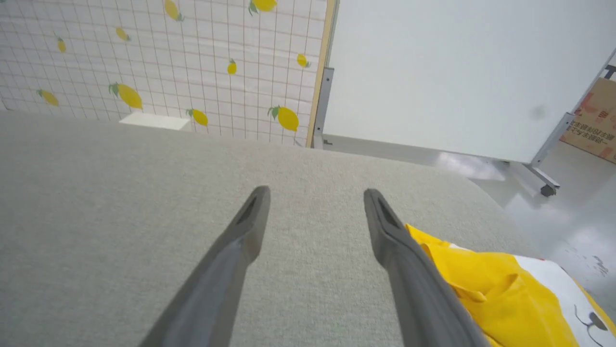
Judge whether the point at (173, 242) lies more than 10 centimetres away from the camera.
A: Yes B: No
A: Yes
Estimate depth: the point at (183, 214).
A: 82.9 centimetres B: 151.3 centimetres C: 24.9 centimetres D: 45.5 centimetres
C: 24.9 centimetres
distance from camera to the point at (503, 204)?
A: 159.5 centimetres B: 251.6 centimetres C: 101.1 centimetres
C: 101.1 centimetres
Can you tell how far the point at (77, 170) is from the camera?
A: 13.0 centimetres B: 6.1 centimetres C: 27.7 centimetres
C: 27.7 centimetres
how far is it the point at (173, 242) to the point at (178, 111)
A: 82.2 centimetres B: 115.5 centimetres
A: 82.2 centimetres
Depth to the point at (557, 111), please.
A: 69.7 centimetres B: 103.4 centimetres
B: 103.4 centimetres
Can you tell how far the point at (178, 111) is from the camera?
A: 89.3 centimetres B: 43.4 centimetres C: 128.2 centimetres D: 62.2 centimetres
A: 89.3 centimetres
